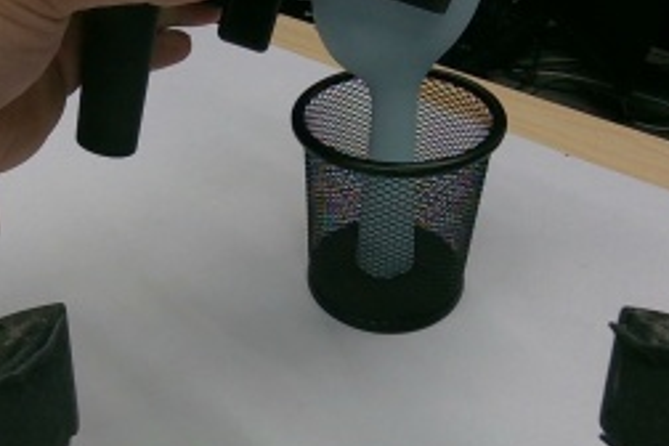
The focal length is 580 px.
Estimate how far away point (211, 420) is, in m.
0.26
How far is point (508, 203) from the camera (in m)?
0.35
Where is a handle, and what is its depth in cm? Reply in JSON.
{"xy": [120, 27], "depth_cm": 19.3}
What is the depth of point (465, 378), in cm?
26.5
